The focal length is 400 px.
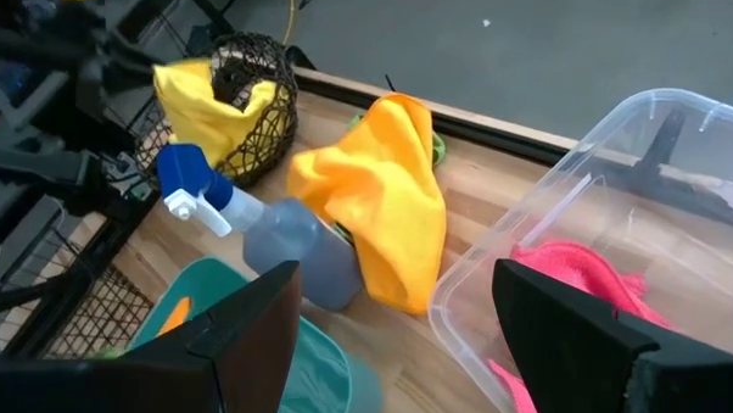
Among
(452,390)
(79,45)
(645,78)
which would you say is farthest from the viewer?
(645,78)

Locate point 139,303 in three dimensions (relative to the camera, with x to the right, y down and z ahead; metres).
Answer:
(-0.384, 0.165, 0.664)

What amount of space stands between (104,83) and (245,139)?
0.187 metres

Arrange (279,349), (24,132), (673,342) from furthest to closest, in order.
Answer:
(24,132)
(279,349)
(673,342)

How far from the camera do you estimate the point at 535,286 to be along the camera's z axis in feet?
0.283

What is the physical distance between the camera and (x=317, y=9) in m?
2.520

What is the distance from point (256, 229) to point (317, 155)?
0.185 metres

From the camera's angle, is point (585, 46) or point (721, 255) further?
point (585, 46)

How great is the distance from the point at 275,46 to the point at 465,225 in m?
0.431

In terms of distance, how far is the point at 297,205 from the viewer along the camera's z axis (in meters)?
0.428

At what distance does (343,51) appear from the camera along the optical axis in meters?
2.193

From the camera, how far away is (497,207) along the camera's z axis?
46.9 centimetres

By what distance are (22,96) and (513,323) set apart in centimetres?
121.2

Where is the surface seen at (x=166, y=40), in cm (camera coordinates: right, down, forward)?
(-145.7, -120.4, 286.7)

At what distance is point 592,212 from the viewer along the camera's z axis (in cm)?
42.1

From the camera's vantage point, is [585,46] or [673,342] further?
[585,46]

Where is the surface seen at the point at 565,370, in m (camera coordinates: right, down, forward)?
(0.038, 0.031, 0.075)

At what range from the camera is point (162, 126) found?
0.825 meters

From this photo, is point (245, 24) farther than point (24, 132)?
Yes

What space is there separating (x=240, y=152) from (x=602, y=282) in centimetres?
50.2

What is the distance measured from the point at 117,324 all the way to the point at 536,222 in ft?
2.247

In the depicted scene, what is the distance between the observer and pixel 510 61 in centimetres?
167.2

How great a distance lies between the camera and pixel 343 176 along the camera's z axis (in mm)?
511
